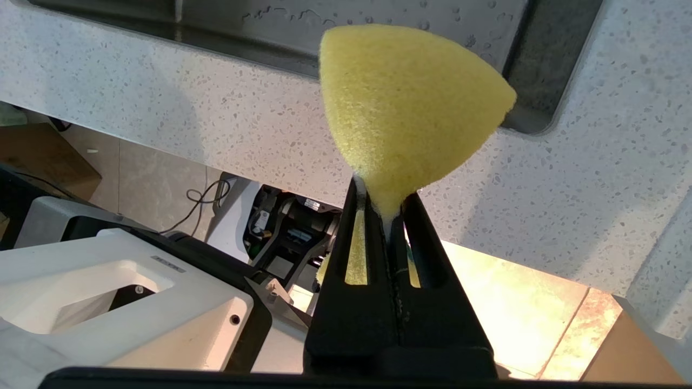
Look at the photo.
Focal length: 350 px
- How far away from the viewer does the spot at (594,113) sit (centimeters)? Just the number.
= 25.9
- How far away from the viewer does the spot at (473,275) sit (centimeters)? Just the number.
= 121.9
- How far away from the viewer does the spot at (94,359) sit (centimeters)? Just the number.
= 21.5
